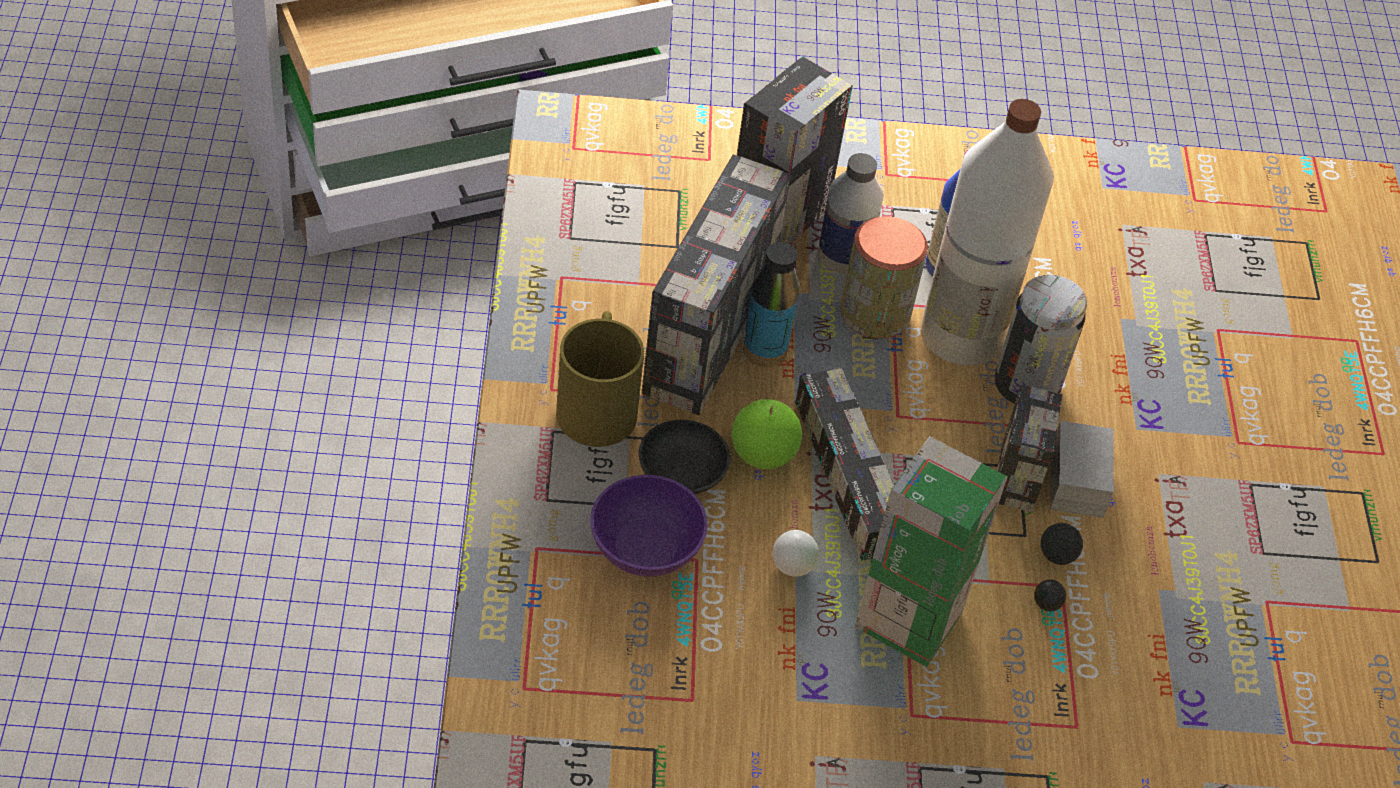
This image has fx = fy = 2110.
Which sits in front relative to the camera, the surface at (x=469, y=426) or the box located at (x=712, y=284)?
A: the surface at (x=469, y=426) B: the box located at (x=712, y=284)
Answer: B
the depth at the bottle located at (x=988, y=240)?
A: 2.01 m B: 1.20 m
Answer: A
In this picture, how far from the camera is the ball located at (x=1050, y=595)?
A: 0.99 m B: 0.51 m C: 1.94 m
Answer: C
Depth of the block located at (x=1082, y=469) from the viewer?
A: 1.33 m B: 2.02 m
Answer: B
